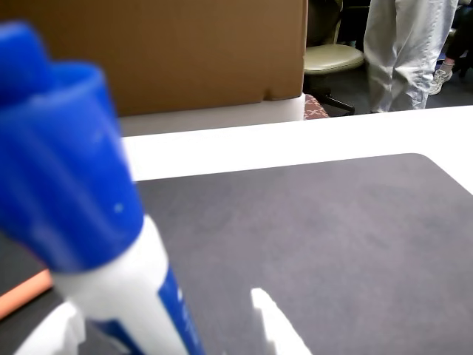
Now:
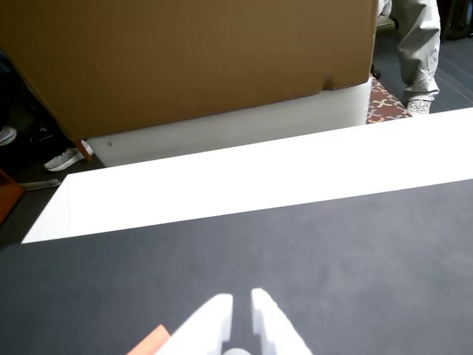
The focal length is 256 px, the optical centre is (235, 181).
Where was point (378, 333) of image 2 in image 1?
[258, 250]
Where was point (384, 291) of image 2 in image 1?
[270, 224]
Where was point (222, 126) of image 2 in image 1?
[175, 123]
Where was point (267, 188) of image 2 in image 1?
[198, 161]
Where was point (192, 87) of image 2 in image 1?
[148, 84]
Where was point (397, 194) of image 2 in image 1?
[297, 165]
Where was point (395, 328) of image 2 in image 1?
[272, 247]
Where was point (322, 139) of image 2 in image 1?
[251, 129]
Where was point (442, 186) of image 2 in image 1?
[330, 161]
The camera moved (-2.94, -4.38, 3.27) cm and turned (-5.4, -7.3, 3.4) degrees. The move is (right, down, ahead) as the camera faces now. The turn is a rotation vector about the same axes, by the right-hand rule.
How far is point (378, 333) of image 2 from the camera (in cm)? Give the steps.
In image 1: (258, 250)
Lens distortion: small
With the camera's turn undone = (258, 250) rotated by (5.4, 7.3, -3.4) degrees = (294, 223)
Parallax in y = 223 - 333 = -110 px
Pixels from centre = 223 - 181 = 42 px
Depth = (focal length × move down - pixels from centre × move ahead) / parallax = (256 × (-4.38) - 42 × 3.27) / (-110) = (-1121.28 - 137.34) / (-110) = -1258.62 / (-110) = 11.4 cm
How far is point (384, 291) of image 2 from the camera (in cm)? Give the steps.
In image 1: (270, 224)
Lens distortion: small
With the camera's turn undone = (270, 224) rotated by (5.4, 7.3, -3.4) degrees = (305, 197)
Parallax in y = 197 - 291 = -94 px
Pixels from centre = 197 - 181 = 16 px
Depth = (focal length × move down - pixels from centre × move ahead) / parallax = (256 × (-4.38) - 16 × 3.27) / (-94) = (-1121.28 - 52.32) / (-94) = -1173.6 / (-94) = 12.5 cm
